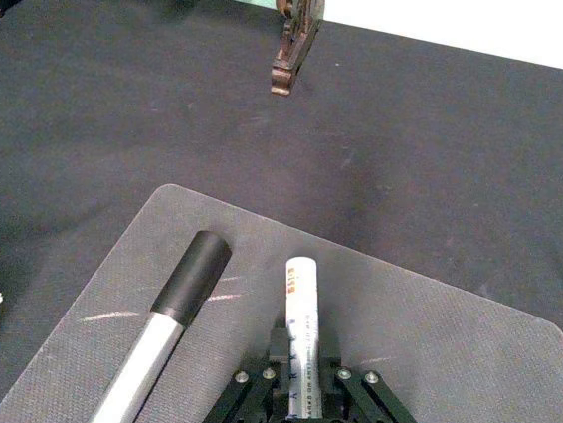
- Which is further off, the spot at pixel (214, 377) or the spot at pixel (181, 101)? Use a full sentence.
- Of the spot at pixel (214, 377) and the spot at pixel (181, 101), the one with the larger depth is the spot at pixel (181, 101).
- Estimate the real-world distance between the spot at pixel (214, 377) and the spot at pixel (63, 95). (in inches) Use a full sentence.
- The direct distance between the spot at pixel (214, 377) and the spot at pixel (63, 95) works out to 8.8 inches.
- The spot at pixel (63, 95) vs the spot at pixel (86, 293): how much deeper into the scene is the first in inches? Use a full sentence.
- Along the optical axis, the spot at pixel (63, 95) is offset behind the spot at pixel (86, 293) by 3.2 inches.
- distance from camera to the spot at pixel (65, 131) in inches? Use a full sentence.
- The distance from the camera to the spot at pixel (65, 131) is 10.0 inches.
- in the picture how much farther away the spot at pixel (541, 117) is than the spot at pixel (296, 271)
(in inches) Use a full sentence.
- The spot at pixel (541, 117) is more remote from the camera than the spot at pixel (296, 271) by 3.1 inches.
